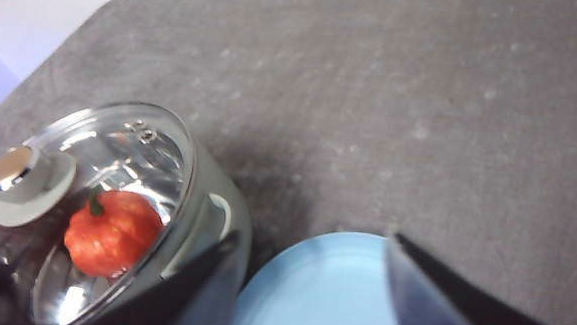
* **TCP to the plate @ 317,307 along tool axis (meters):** 0.21
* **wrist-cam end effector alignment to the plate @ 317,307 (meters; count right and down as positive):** [+0.00, +0.20]
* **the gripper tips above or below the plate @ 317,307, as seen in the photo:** above
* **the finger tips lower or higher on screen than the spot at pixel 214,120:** lower
